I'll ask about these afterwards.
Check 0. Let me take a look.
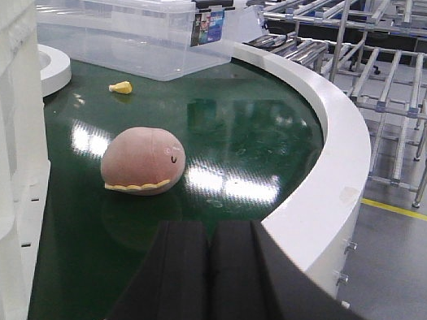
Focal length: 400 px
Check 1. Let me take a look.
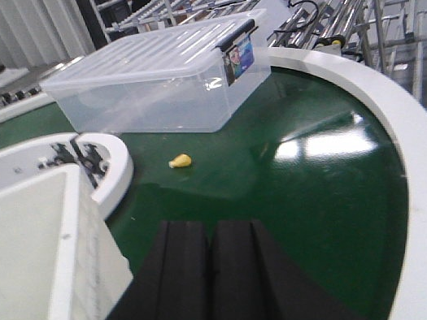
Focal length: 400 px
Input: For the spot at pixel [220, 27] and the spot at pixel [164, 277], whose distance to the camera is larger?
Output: spot at pixel [220, 27]
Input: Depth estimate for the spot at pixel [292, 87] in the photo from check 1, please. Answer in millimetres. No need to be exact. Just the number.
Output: 969
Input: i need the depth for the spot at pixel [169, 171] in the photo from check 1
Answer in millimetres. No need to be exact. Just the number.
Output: 814
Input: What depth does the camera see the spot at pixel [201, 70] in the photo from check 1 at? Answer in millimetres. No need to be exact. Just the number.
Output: 808
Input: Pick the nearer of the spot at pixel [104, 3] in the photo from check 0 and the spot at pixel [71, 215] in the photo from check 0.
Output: spot at pixel [71, 215] in the photo from check 0
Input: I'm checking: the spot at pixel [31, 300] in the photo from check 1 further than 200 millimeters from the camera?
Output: yes
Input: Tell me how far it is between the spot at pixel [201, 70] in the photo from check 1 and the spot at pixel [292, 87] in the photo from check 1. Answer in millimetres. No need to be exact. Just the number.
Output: 268
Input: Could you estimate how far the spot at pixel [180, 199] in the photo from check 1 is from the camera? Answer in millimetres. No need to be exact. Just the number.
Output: 720
